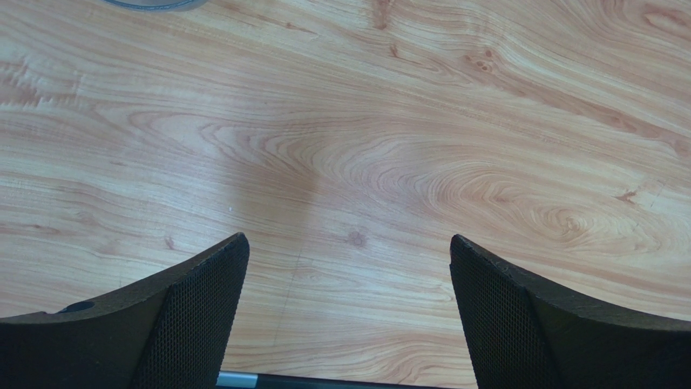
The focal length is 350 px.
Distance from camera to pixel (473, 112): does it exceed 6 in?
Yes.

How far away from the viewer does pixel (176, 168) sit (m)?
Approx. 0.232 m.

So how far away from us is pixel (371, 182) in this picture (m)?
Approx. 0.265 m.

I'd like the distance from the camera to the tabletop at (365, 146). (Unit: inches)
Approx. 10.2 in.

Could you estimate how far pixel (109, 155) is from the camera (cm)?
Approx. 22.2 cm.

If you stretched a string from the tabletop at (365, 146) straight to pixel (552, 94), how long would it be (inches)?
Approx. 6.6 in.

